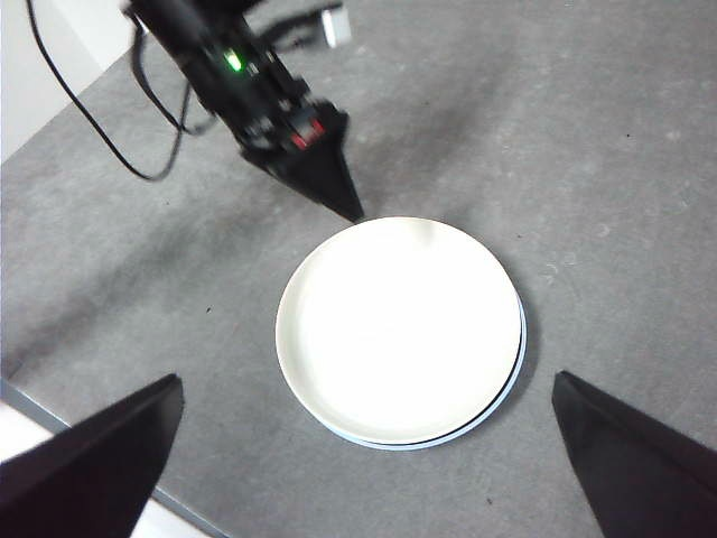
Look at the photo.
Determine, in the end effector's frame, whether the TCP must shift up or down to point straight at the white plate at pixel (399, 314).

down

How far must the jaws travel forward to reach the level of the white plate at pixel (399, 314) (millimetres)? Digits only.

301

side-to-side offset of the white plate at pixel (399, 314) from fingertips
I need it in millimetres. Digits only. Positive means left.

-28

